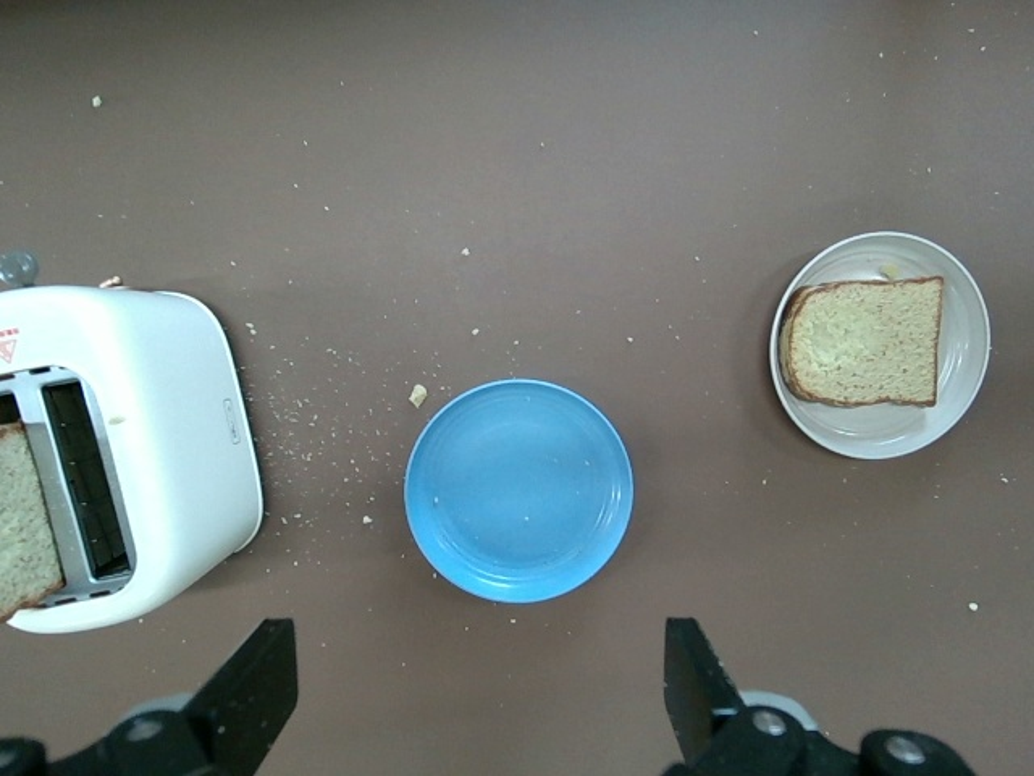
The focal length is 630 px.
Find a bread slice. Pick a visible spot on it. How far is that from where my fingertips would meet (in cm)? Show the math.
Where the fingertips would meet: pixel (483, 631), depth ~ 16.4 cm
Bread slice: pixel (860, 340), depth ~ 54.1 cm
Forward = object depth - fingertip depth = 54.1 - 16.4 = 37.7 cm
Right of the fingertips ~ 30.4 cm
Down from the fingertips ~ -11.0 cm
Distance = sqrt(forward**2 + right**2 + down**2) = sqrt(37.7**2 + 30.4**2 + (-11.0)**2) = 49.7 cm
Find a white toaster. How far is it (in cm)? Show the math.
Location: (120, 375)
Opposite edges: (124, 289), (138, 616)
Apparent span = sqrt((138 - 124)**2 + (616 - 289)**2) = 327 px
Real span ~ 21.8 cm
Depth = focal length * real span / apparent span = 630 * 21.8 / 327 = 42.0 cm
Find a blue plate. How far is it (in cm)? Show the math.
Location: (519, 476)
Opposite edges: (406, 491), (632, 491)
Apparent span = 632 - 406 = 226 px
Real span ~ 19.6 cm
Depth = focal length * real span / apparent span = 630 * 19.6 / 226 = 54.6 cm
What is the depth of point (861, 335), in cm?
54.1
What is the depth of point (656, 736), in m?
0.59
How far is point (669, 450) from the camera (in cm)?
56.7
